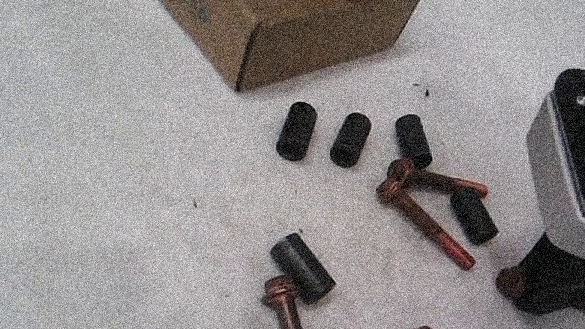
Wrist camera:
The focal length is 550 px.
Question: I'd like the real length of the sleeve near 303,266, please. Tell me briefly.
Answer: About 35 millimeters.

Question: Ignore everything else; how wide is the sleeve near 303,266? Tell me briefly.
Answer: Just about 16 millimeters.

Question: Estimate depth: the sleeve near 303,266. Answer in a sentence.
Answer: The sleeve near 303,266 sits about 266 millimeters away.

